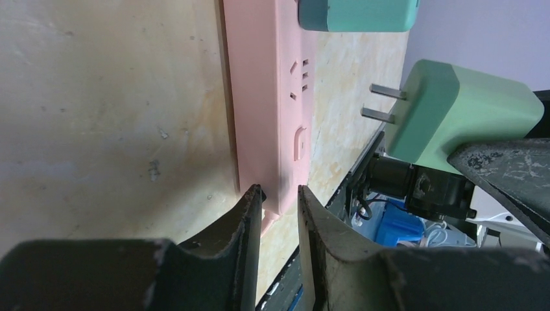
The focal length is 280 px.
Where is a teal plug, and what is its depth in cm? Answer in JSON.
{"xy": [325, 15], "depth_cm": 11.1}
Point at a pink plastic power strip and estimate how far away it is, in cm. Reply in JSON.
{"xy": [270, 45], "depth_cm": 11.4}
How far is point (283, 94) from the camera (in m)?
0.126
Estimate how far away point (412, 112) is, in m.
0.113
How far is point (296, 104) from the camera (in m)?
0.138
